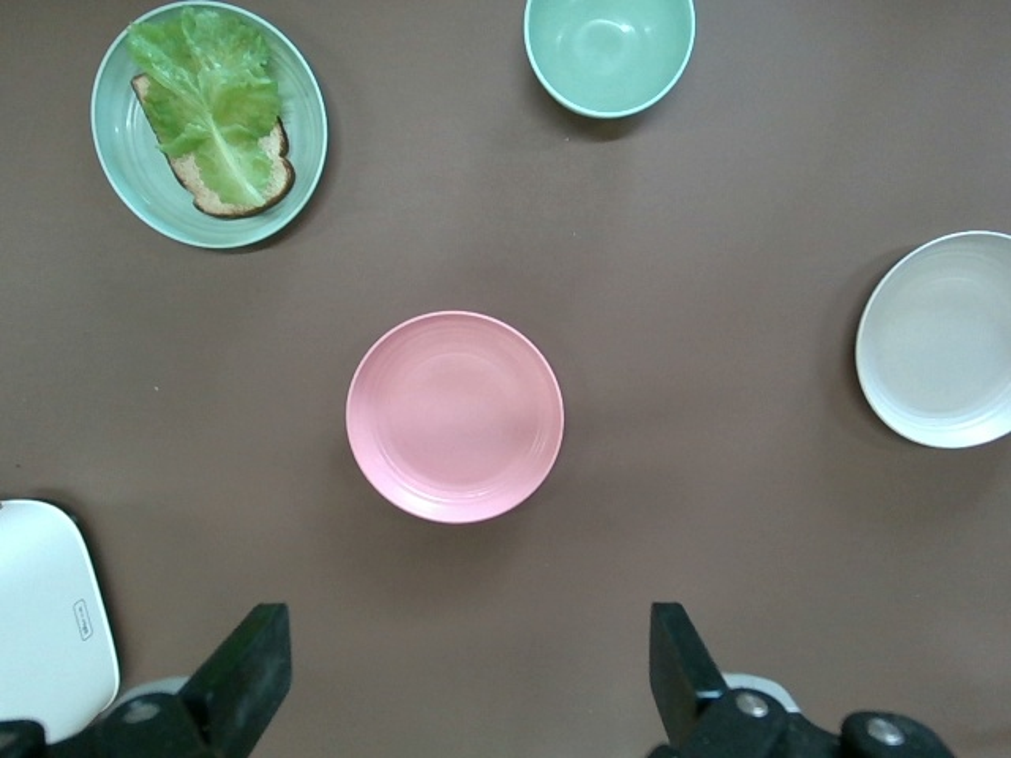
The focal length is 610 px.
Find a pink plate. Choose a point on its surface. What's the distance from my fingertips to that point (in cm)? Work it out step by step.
Where the fingertips would meet: at (472, 617), depth ≈ 16.4 cm
Pink plate: at (455, 416), depth ≈ 58.2 cm
Forward = object depth − fingertip depth = 58.2 − 16.4 = 41.8 cm
Right of the fingertips ≈ -4.2 cm
Down from the fingertips ≈ -3.4 cm
Distance = √(forward² + right² + down²) = √(41.8² + (-4.2)² + (-3.4)²) = 42.1 cm
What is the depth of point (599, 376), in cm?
57.9
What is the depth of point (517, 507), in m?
0.601
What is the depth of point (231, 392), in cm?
58.0
